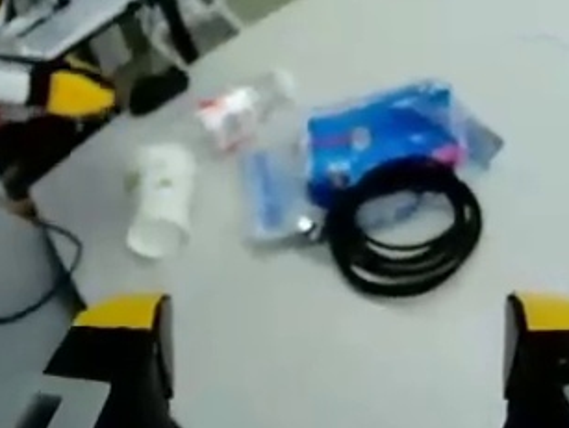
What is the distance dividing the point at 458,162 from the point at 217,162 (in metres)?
0.234

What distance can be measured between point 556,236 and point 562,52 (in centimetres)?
27.9

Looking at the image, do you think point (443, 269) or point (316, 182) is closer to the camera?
point (443, 269)

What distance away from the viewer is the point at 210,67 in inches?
22.24

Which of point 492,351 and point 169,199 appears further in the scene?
point 169,199

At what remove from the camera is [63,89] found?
23.7 cm

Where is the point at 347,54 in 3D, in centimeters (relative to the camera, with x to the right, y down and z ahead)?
(8.1, -20.7, 47.9)

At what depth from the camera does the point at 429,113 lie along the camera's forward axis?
0.303 meters

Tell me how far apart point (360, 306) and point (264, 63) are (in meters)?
0.393

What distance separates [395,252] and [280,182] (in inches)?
4.60

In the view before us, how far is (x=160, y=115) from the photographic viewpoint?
19.91 inches

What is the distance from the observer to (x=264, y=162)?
0.347 metres

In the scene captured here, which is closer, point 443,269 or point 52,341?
point 443,269

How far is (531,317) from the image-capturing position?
8.7 cm

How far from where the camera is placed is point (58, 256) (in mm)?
373

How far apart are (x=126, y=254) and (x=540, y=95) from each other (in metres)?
0.431

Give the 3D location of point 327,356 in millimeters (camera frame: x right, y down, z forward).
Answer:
(24, 91, 236)

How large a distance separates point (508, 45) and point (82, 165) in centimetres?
57.4

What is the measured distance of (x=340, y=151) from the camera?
12.67 inches

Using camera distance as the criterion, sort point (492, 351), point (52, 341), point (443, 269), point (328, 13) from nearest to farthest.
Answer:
point (492, 351) < point (443, 269) < point (52, 341) < point (328, 13)

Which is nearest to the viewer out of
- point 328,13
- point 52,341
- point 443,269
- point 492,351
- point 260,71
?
point 492,351

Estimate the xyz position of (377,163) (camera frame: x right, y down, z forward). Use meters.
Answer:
(0.073, -0.039, 0.303)

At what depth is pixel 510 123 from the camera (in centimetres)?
31.4
